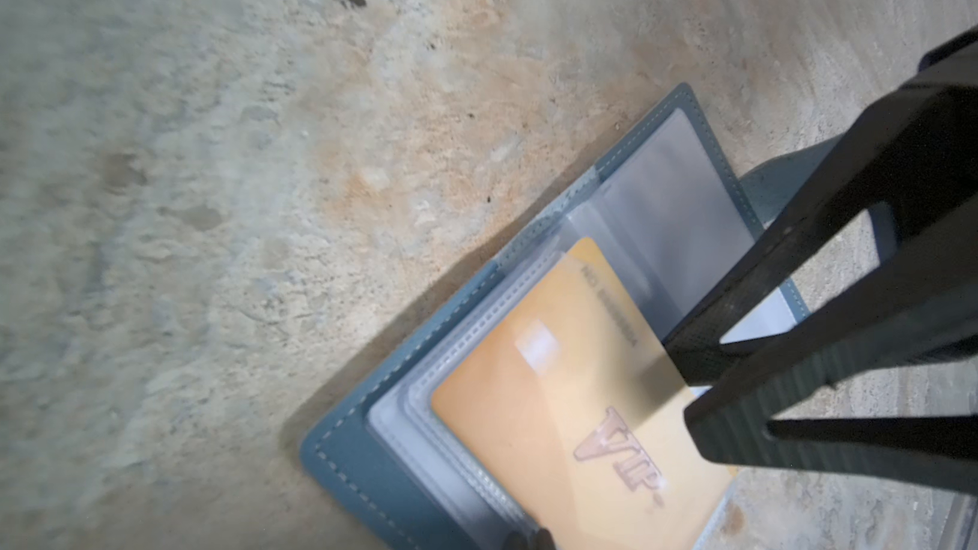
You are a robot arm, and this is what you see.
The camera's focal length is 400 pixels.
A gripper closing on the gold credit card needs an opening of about 2 inches.
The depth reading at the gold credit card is 4 inches.
